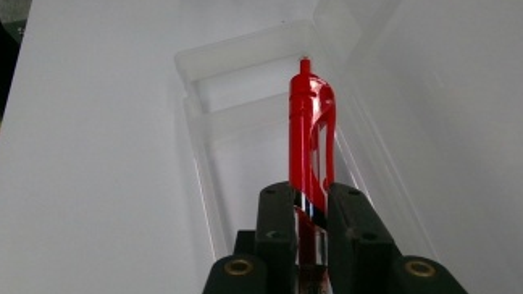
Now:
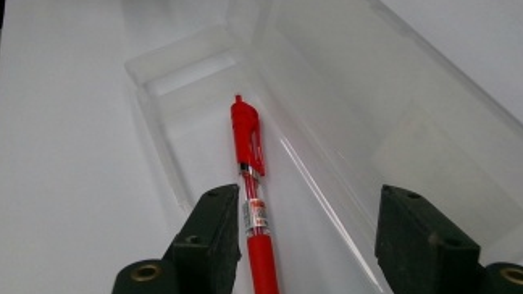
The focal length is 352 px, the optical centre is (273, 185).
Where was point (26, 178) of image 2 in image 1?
[38, 182]
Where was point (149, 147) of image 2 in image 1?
[189, 170]
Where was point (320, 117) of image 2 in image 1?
[416, 171]
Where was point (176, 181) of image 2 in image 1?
[218, 227]
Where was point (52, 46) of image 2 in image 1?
[91, 9]
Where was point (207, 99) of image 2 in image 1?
[270, 116]
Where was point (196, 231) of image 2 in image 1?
on the gripper
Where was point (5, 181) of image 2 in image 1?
[13, 181]
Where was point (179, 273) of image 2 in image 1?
on the gripper
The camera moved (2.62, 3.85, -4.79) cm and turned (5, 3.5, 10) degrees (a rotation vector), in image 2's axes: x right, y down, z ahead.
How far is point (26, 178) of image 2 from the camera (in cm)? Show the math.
Same point in image 1: (38, 182)
Lens distortion: small
Without the rotation = (38, 182) rotated by (-5, -3.5, -10) degrees = (9, 258)
Disparity in y = 258 - 178 = 80 px
Pixels from centre = 258 - 185 = 73 px
Depth = (focal length * move down - pixels from centre * move ahead) / disparity = (352 * 3.85 - 73 * (-4.79)) / 80 = (1355.2 - (-349.67)) / 80 = 1704.87 / 80 = 21.3 cm
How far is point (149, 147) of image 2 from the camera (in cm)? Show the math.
Same point in image 1: (189, 170)
Lens distortion: small
Without the rotation = (189, 170) rotated by (-5, -3.5, -10) degrees = (167, 218)
Disparity in y = 218 - 147 = 71 px
Pixels from centre = 218 - 185 = 33 px
Depth = (focal length * move down - pixels from centre * move ahead) / disparity = (352 * 3.85 - 33 * (-4.79)) / 71 = (1355.2 - (-158.07)) / 71 = 1513.27 / 71 = 21.3 cm
